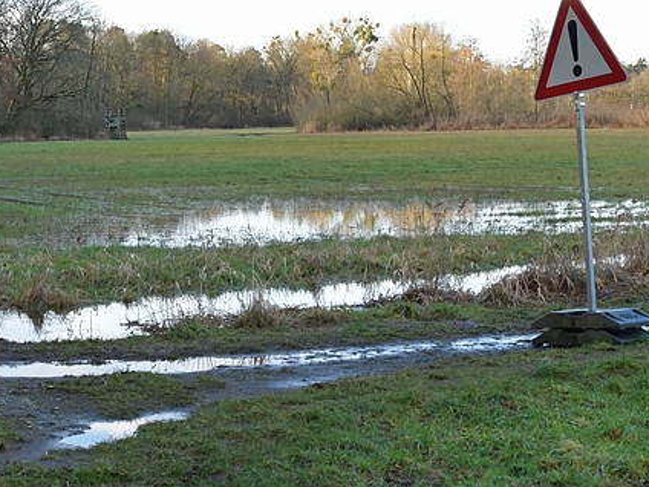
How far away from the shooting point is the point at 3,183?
35.2m

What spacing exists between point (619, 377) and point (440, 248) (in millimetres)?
8401

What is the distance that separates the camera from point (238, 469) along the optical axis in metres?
6.42

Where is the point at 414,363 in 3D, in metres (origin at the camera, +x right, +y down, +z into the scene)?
(0.76, 1.03, 9.76)

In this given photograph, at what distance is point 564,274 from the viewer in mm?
13210

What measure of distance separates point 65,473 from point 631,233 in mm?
13208

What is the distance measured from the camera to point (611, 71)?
31.3 ft

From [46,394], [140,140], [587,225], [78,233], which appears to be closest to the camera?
[46,394]

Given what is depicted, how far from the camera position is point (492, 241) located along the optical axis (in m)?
17.5

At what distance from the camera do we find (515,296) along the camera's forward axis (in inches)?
500

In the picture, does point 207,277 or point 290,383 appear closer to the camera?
point 290,383

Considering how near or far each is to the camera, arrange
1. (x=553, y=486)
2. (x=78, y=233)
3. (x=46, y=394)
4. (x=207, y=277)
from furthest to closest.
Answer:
(x=78, y=233)
(x=207, y=277)
(x=46, y=394)
(x=553, y=486)

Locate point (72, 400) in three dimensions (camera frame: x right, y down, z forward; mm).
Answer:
(-1905, 1187, 8580)

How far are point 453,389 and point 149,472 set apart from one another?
8.55ft

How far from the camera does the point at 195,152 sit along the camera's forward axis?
53.3 meters

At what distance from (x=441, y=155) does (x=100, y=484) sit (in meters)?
38.9

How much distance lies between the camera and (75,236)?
20.1 metres

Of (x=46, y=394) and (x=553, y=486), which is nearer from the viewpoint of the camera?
(x=553, y=486)

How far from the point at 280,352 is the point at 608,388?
3.41m

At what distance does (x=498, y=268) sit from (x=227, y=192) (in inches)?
609

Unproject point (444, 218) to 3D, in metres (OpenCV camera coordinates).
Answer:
(2.26, -0.47, 21.59)

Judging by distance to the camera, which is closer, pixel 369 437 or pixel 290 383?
pixel 369 437

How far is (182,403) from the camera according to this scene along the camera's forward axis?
8.47m
